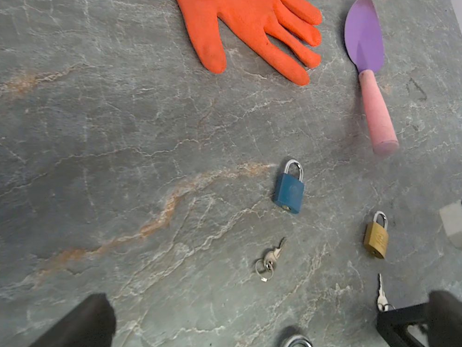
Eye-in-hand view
Would a small pan to the right move the silver key at 385,306 closer to the edge of the picture?
No.
If the photo is trimmed a little at a time from the bottom, which of the silver key at 385,306 or the gold padlock at 375,232 gets cut off first?
The silver key.
